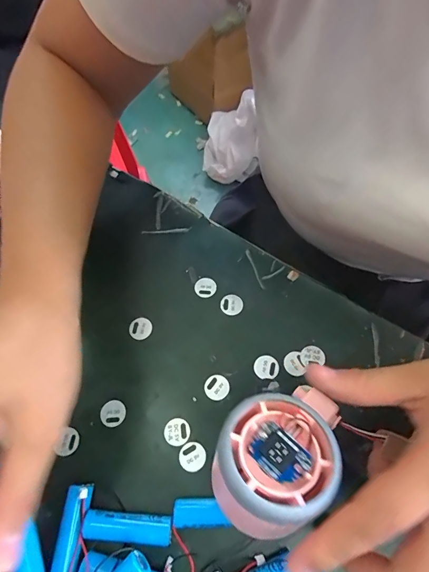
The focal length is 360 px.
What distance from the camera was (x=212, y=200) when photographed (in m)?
1.298

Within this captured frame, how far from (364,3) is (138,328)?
22.3 cm

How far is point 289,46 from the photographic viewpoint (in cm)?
18.5

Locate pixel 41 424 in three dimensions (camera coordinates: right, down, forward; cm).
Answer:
(-7.7, 6.2, 15.9)

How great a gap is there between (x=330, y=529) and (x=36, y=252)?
20.0cm

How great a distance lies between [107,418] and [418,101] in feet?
0.828

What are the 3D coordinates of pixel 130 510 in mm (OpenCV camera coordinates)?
(-50, 133, 211)

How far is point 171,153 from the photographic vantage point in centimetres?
149.3

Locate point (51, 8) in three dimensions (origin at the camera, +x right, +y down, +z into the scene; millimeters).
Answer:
(-109, -185, 237)

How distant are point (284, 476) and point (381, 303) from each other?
0.221 m

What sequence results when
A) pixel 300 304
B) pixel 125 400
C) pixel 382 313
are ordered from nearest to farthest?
pixel 125 400, pixel 300 304, pixel 382 313

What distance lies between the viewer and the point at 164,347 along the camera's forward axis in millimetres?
256

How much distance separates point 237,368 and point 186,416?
0.046 meters

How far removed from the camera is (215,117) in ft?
4.238

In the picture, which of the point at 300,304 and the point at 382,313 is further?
the point at 382,313

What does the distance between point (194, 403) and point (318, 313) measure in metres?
0.109

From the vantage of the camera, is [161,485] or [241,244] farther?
[241,244]

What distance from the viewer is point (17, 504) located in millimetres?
152

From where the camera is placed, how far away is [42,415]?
6.30 inches

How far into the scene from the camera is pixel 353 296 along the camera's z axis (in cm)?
34.4

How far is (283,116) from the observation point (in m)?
0.213

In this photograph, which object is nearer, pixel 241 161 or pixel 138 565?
pixel 138 565

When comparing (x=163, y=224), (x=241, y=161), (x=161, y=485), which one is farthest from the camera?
(x=241, y=161)
